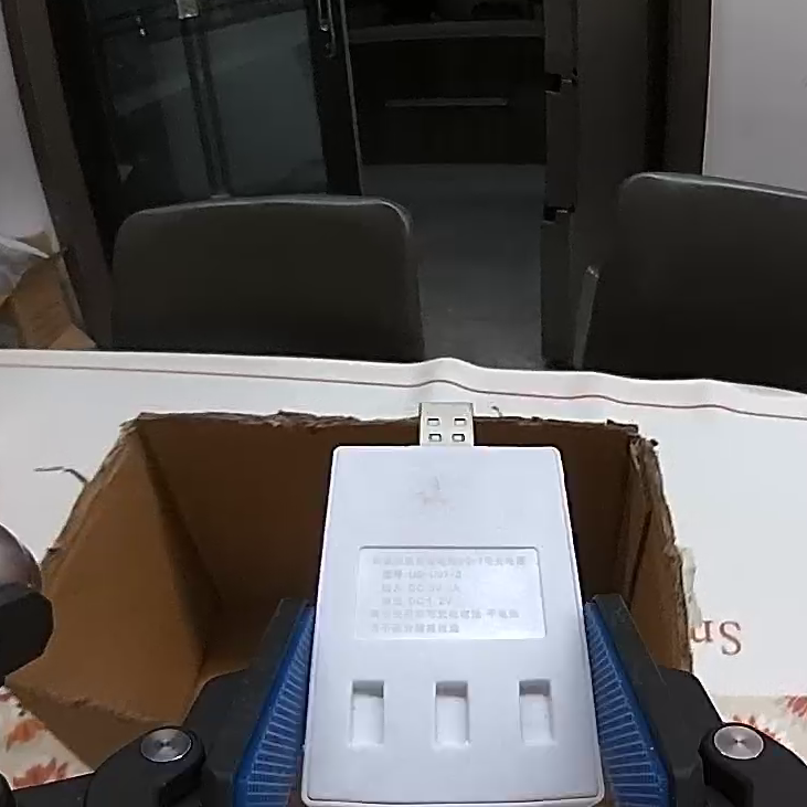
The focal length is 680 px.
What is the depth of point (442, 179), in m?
3.120
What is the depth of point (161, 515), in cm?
31.7
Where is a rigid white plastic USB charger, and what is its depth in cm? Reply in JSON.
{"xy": [452, 668], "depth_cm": 11.1}
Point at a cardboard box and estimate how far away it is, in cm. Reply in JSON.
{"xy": [201, 518], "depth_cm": 33.4}
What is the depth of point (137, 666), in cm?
28.8
